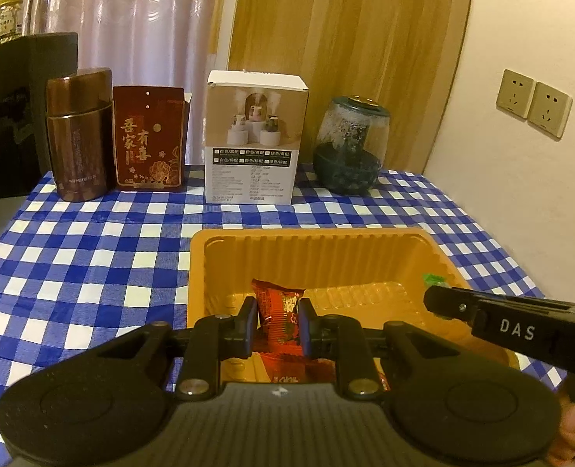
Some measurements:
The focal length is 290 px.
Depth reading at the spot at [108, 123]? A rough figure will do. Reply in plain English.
The depth of the spot at [108, 123] is 352 millimeters.
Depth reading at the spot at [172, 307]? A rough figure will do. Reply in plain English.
The depth of the spot at [172, 307] is 267 millimeters.
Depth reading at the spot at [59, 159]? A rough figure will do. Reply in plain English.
The depth of the spot at [59, 159] is 321 millimeters.
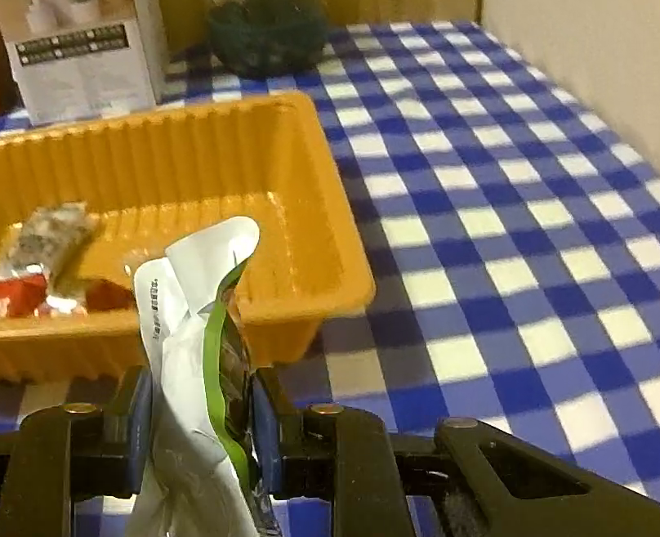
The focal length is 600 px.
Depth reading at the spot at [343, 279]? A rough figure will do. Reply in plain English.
The depth of the spot at [343, 279] is 276 millimeters.
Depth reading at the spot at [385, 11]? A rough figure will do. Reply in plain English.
The depth of the spot at [385, 11] is 706 millimeters.
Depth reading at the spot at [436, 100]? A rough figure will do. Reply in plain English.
The depth of the spot at [436, 100] is 557 millimeters.
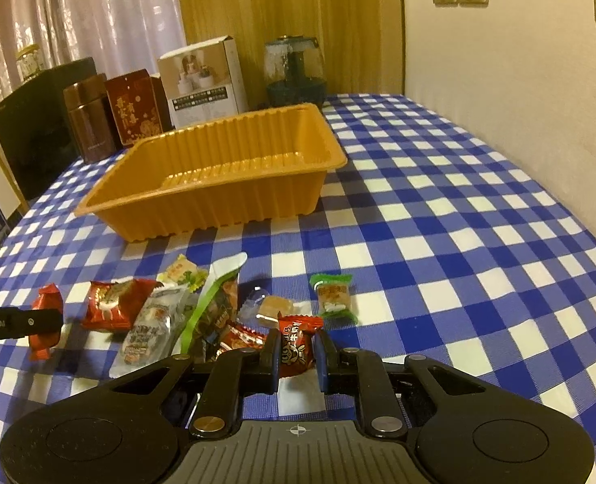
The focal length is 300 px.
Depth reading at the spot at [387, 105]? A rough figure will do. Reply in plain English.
The depth of the spot at [387, 105] is 610 millimeters.
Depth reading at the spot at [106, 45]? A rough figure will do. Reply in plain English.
The depth of the spot at [106, 45] is 1096 millimeters.
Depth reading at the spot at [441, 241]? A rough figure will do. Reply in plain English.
The depth of the spot at [441, 241] is 255 millimeters.
